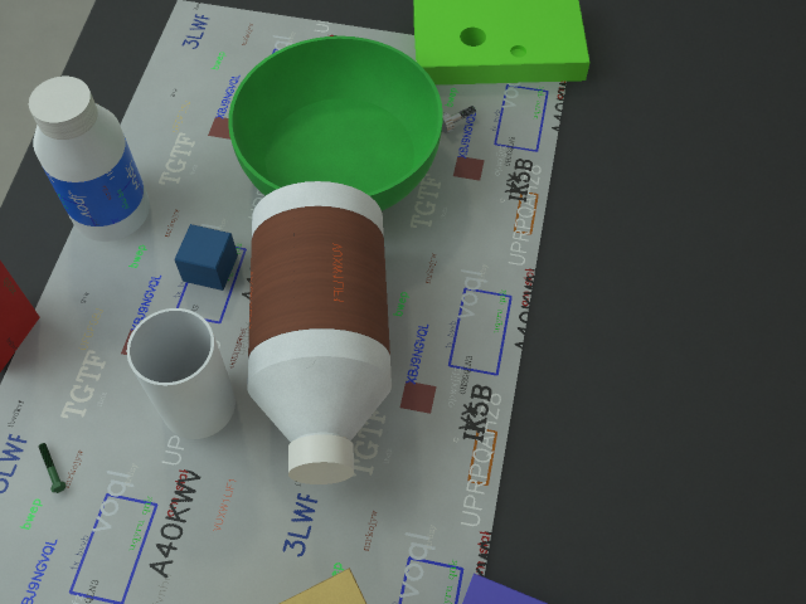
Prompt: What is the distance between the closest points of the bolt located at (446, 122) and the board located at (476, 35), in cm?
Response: 2.4 cm

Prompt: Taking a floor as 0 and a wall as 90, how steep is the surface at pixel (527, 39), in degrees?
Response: 1°

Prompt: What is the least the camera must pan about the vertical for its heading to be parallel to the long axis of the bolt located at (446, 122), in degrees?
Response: 59°

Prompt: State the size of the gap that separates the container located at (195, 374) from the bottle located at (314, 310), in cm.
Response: 1.1 cm

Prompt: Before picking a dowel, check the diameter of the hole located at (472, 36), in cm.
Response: 1.6 cm

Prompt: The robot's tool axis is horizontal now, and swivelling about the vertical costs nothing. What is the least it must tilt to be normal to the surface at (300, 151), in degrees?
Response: 90°

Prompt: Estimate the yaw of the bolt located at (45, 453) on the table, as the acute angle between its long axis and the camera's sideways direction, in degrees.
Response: 61°

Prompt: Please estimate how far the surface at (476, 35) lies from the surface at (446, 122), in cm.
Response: 7.5 cm

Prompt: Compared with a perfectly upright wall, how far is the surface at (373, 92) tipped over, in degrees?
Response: 38°

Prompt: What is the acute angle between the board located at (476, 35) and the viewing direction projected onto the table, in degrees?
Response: 88°

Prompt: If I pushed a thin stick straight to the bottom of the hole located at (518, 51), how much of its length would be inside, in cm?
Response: 0.3 cm

